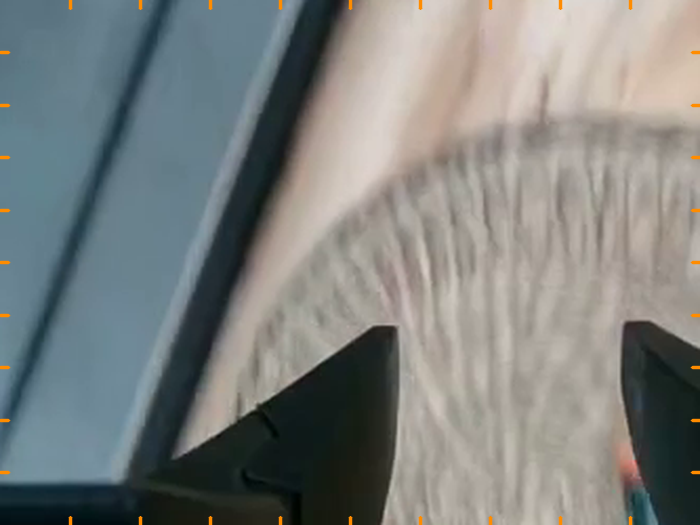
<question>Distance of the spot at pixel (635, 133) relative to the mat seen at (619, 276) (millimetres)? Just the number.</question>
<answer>67</answer>
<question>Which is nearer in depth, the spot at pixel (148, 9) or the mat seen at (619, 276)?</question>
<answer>mat seen at (619, 276)</answer>
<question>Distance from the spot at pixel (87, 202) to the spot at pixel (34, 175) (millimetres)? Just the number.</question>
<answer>280</answer>
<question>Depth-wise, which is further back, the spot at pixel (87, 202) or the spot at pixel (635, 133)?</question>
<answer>spot at pixel (87, 202)</answer>
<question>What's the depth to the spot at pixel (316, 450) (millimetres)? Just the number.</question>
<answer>68</answer>
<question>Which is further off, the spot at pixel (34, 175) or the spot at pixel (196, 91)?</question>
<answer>spot at pixel (34, 175)</answer>
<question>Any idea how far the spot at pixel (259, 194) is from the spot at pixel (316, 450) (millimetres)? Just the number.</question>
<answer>353</answer>
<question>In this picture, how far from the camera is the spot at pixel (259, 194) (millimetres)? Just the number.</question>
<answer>412</answer>
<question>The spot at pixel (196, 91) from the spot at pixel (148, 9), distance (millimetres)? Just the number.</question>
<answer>373</answer>
